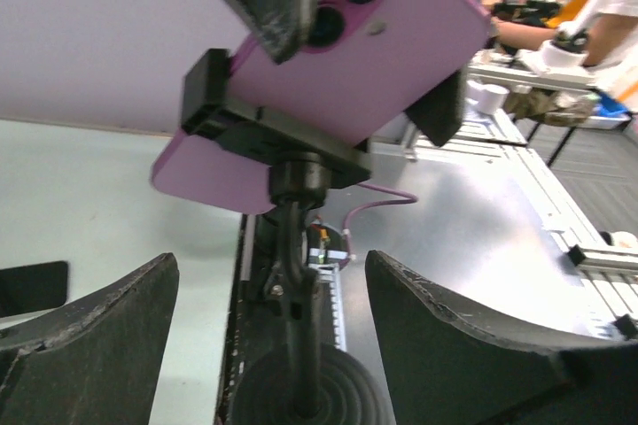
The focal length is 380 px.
**Question:** From the wrist camera view, is the purple phone at (347, 83) on the gripper's left side? (yes/no)
**Answer:** No

**Question:** How far does the camera sit from the purple phone at (347, 83), in millimeters? Number only.
**Answer:** 137

